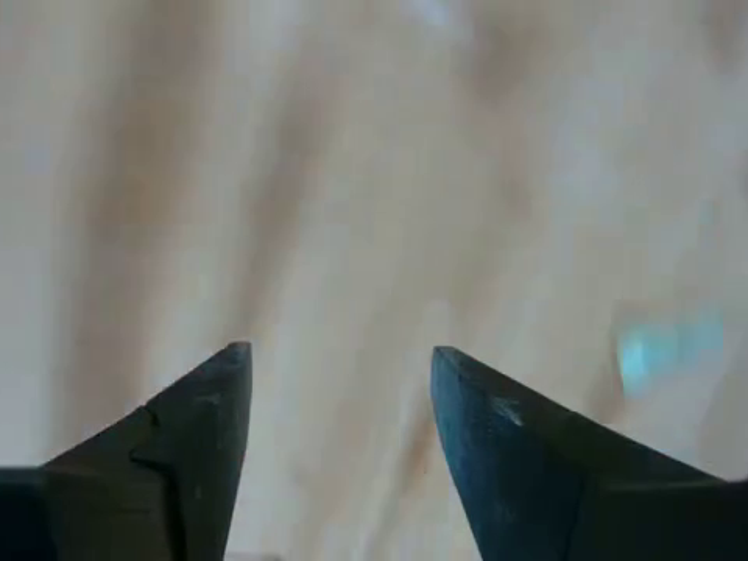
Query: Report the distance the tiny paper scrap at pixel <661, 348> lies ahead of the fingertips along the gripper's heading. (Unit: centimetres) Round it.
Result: 15 cm.
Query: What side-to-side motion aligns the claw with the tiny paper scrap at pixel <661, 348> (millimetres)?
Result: Right 185 mm.
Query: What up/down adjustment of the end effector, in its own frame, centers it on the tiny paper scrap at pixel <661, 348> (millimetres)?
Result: Down 70 mm.
